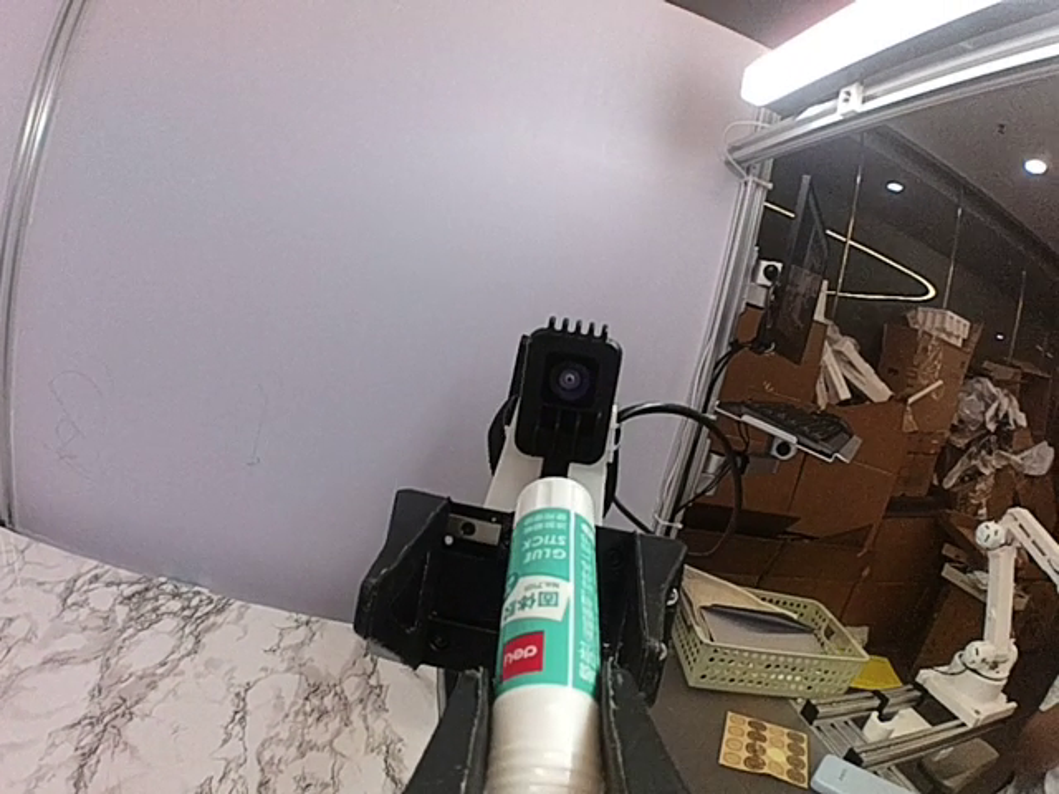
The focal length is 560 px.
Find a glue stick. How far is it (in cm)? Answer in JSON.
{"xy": [546, 707], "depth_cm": 7.9}
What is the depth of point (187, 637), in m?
0.525
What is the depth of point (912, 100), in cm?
35.4
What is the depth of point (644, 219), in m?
0.696
